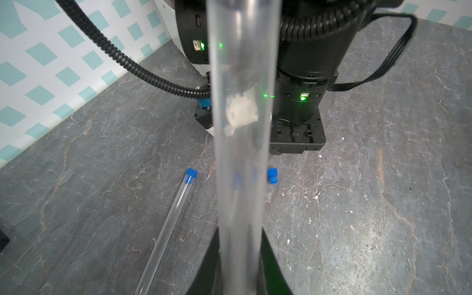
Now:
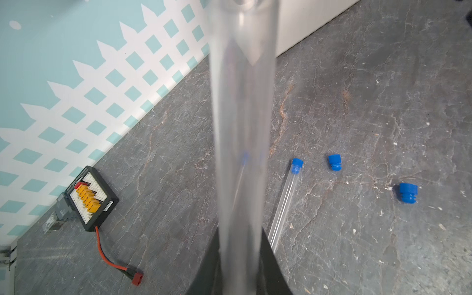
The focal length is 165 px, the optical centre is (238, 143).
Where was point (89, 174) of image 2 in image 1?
out of view
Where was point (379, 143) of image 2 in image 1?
[308, 156]
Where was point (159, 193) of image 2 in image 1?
[75, 224]
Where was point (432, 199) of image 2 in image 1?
[345, 204]
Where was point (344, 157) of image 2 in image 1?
[280, 170]
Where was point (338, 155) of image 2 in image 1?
[275, 169]
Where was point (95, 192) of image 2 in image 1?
out of view
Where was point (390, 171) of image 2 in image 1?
[316, 181]
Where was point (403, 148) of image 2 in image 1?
[325, 160]
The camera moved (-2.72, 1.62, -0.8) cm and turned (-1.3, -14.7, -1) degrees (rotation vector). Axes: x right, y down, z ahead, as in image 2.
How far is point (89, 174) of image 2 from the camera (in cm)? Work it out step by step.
Same point in image 1: out of view, so can't triangulate
Depth: about 38.0 cm
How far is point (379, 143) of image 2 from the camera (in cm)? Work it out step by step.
Same point in image 1: (308, 156)
Lens distortion: small
Without the rotation = (308, 156) rotated by (1.3, 14.7, 1) degrees = (365, 156)
Parallax in x = 365 - 379 = -14 px
Pixels from centre = 365 - 238 = 127 px
Depth = (focal length * move right - pixels from centre * move ahead) / parallax = (165 * (-2.72) - 127 * (-0.8)) / (-14) = (-448.8 - (-101.6)) / (-14) = -347.2 / (-14) = 24.8 cm
